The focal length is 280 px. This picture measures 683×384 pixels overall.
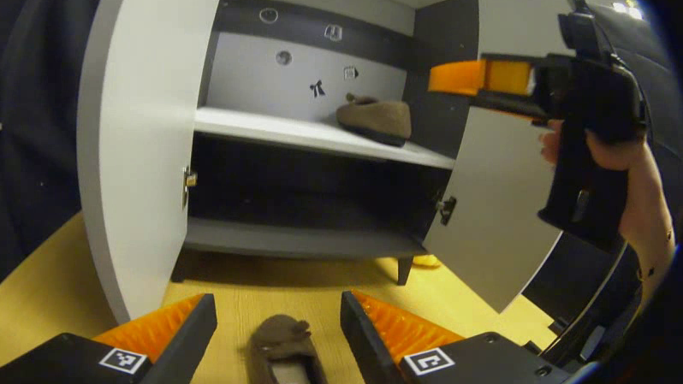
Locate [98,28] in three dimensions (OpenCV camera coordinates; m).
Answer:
(-0.109, -0.088, 0.067)

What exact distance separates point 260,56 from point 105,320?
676mm

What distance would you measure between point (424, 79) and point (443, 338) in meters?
0.650

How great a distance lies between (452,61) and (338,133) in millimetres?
324

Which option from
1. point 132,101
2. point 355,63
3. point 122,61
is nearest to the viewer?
point 122,61

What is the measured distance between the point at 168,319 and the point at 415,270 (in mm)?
657

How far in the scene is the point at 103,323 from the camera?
24.4cm

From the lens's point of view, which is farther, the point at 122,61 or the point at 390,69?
the point at 390,69

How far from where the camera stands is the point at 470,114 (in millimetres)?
461

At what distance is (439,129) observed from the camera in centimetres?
55.5

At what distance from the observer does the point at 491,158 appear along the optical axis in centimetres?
41.2

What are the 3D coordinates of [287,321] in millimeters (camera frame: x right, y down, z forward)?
(-70, 225, 367)

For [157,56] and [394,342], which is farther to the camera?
[157,56]

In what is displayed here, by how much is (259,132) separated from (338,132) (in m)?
0.202

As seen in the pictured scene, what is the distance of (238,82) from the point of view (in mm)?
548

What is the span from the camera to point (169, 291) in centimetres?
37.8

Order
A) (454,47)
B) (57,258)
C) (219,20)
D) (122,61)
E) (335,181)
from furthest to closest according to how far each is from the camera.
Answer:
(335,181) → (454,47) → (219,20) → (57,258) → (122,61)

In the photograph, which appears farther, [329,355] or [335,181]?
[335,181]

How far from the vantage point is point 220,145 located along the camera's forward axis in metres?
0.581

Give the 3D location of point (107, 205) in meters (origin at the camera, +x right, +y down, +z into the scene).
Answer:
(-0.132, 0.013, 0.115)

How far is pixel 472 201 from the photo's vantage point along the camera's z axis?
0.445m

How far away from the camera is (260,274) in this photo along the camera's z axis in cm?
51.0

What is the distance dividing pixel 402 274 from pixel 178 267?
1.529ft
